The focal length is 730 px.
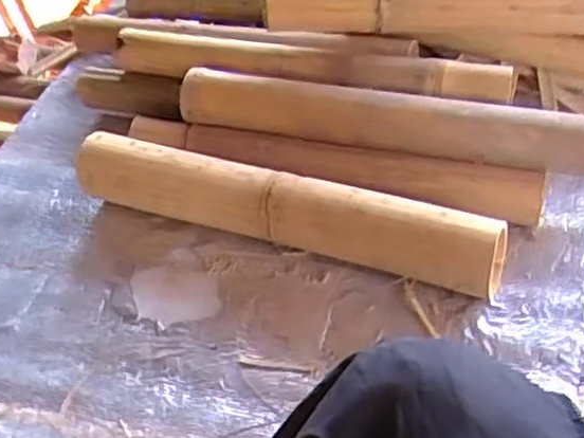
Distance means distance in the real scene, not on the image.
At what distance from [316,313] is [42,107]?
562 mm

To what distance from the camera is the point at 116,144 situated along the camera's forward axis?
896 mm

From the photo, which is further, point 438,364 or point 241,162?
point 241,162

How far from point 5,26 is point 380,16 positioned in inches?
54.82

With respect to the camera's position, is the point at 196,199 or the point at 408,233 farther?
the point at 196,199

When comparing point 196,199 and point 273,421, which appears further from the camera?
point 196,199

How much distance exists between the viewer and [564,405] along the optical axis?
0.530m

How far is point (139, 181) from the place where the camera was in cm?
86.0

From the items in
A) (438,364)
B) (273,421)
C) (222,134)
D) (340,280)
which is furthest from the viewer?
(222,134)

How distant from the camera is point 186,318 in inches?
31.71

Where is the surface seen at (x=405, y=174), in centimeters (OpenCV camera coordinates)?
(13.0, -5.1, 83.7)

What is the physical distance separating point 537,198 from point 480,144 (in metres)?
0.087

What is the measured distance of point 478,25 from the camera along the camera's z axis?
90.3cm

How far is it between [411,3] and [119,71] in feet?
1.348

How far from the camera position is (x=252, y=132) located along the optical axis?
90.7 cm

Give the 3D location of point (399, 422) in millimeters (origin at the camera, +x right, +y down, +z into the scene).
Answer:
(71, 135, 484)

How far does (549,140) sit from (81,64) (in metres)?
0.732

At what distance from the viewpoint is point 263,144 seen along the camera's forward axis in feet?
2.918

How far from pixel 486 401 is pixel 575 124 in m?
0.412

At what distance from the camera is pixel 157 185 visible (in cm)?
84.9

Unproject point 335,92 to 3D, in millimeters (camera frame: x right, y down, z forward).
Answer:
(52, -149, 866)

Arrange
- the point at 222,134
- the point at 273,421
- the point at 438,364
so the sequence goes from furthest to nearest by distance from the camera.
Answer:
1. the point at 222,134
2. the point at 273,421
3. the point at 438,364

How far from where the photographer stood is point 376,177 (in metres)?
0.839
